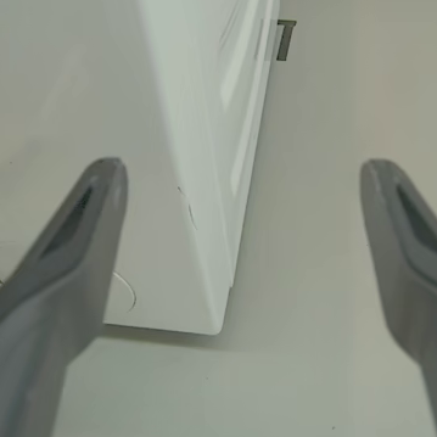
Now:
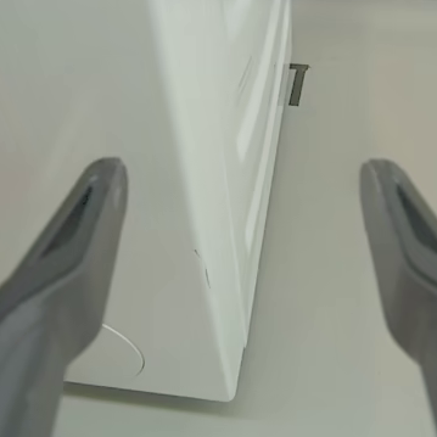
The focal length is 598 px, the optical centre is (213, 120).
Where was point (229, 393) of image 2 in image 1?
[216, 328]
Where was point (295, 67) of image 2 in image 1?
[282, 23]
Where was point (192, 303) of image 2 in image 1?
[179, 241]
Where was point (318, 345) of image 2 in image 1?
[300, 284]
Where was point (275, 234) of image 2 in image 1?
[261, 182]
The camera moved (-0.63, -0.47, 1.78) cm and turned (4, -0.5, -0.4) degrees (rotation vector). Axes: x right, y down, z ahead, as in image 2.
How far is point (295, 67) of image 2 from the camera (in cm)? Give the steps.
Same point in image 1: (282, 23)
Lens distortion: small
With the camera's turn undone = (282, 23) rotated by (-4, 0.5, 0.4) degrees = (287, 66)
Shift in x = 287 - 295 = -8 px, too small to triangulate
Depth ~ 69.1 cm
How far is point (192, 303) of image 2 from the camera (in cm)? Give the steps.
Same point in image 1: (179, 241)
Lens distortion: small
With the camera's turn undone = (179, 241) rotated by (-4, 0.5, 0.4) degrees = (183, 285)
Shift in y = 285 - 303 = -18 px
Pixels from centre = 285 - 120 = 165 px
Depth = (focal length * move down - pixels from centre * move ahead) / shift = (598 * (-0.47) - 165 * 1.78) / (-18) = (-281.06 - 293.7) / (-18) = -574.76 / (-18) = 31.9 cm
